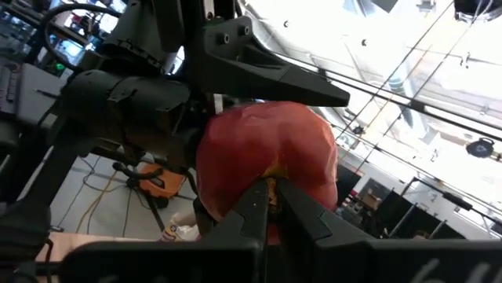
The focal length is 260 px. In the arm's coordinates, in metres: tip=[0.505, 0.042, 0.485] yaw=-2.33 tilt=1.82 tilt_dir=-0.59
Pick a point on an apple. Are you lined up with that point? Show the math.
Apple: pixel (267, 149)
Spot straight below the gripper: (273, 186)
Error right in the image ≈ -0.012 m
Error up in the image ≈ 0.000 m
Image right, in the arm's axes = (cos(yaw), sin(yaw)) = (cos(-2.33), sin(-2.33)) = (-0.688, -0.725)
Image up, in the arm's axes = (-sin(yaw), cos(yaw)) = (0.725, -0.688)
Move = error right × image right + error up × image up = -0.012 × (-0.688, -0.725) + 0.000 × (0.725, -0.688) = (0.008, 0.009) m
New position = tip + move = (0.505, 0.042) + (0.008, 0.009) = (0.513, 0.051) m
Length of the move = √(0.008² + 0.009²) = 0.012 m
Lined up (within 0.02 m)? 0.012 < 0.02, so yes
